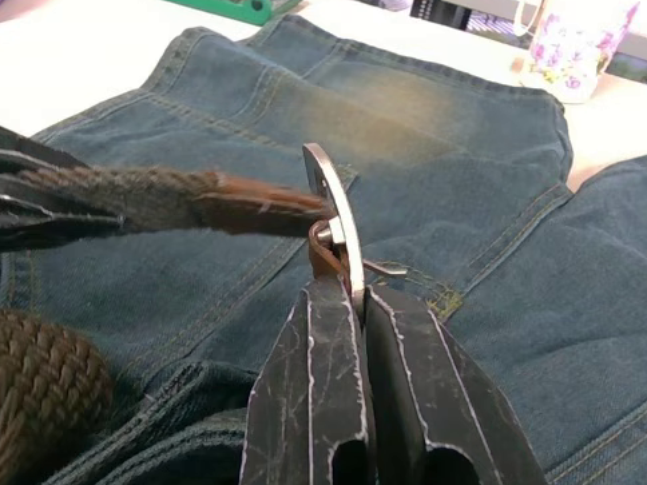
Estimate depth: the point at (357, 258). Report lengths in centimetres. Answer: Maybe 9.9 cm.
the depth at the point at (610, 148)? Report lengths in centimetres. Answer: Close to 37.9 cm.
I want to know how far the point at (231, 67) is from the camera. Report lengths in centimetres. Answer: Somewhere near 36.1 cm.
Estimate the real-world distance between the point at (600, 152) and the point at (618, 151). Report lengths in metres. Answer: Close to 0.018 m.
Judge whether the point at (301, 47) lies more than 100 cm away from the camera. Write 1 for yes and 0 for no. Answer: 0
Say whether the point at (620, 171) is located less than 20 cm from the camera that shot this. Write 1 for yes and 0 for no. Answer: 0
